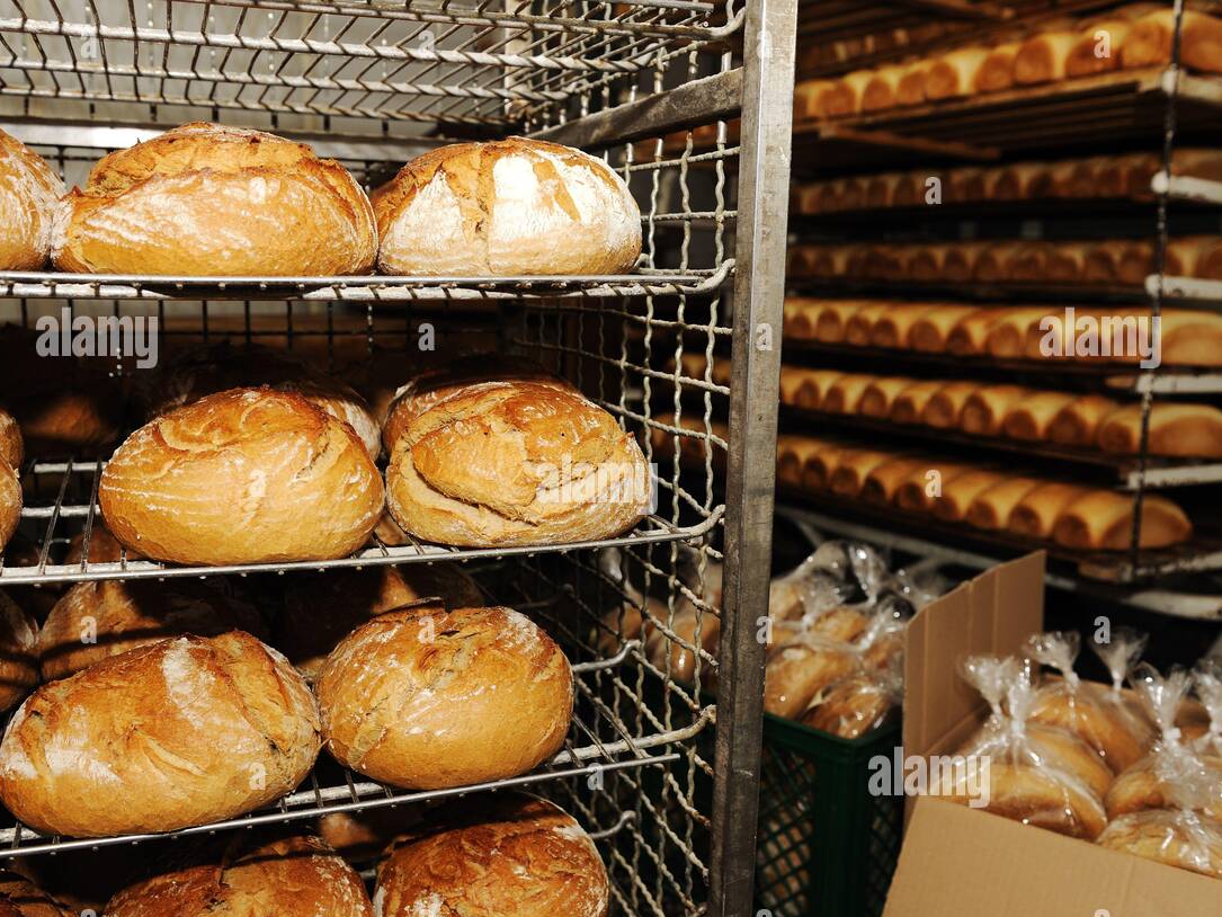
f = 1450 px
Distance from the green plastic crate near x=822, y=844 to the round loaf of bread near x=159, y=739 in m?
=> Roughly 0.87 meters
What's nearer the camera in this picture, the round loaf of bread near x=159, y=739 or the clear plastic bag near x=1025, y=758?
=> The round loaf of bread
